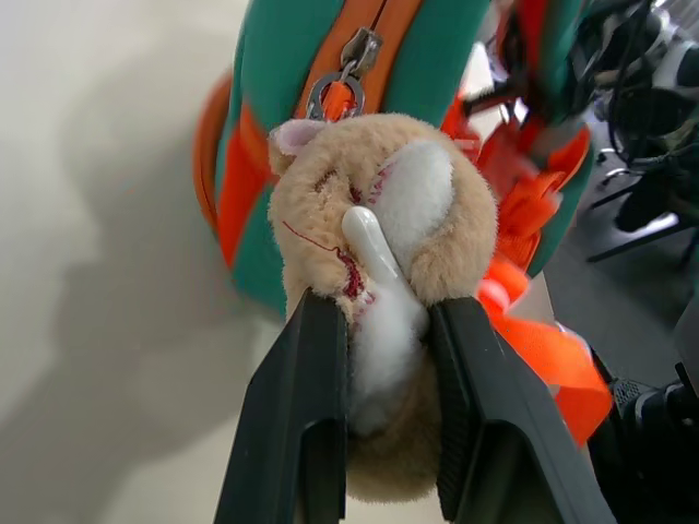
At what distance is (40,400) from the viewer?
0.163 metres

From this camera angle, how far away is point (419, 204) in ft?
0.272

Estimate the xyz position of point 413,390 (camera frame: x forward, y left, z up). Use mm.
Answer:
(75, -11, -22)

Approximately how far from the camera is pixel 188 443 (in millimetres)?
173

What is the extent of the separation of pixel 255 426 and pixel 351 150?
0.056m

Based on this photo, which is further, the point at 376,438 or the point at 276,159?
the point at 276,159

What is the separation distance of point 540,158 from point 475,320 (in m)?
0.218

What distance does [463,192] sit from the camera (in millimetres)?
85

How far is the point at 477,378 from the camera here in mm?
65

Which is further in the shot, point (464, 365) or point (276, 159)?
point (276, 159)

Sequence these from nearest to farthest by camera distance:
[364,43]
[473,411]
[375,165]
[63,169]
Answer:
[473,411], [375,165], [364,43], [63,169]

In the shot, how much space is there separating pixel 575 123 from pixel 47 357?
0.956ft

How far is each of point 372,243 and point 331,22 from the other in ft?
0.274

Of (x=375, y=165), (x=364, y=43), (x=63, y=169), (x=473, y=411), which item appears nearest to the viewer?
(x=473, y=411)

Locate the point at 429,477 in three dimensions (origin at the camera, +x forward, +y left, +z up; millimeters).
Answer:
(73, -14, -36)

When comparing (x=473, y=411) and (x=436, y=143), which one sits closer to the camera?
(x=473, y=411)

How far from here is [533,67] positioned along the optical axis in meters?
0.219

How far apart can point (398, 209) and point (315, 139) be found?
0.082ft

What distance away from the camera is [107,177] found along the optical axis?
234 mm

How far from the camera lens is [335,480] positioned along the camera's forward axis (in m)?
0.062

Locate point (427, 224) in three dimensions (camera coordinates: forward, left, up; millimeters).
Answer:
(83, -15, 8)

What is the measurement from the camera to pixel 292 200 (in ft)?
0.281

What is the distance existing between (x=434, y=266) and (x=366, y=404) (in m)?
0.027
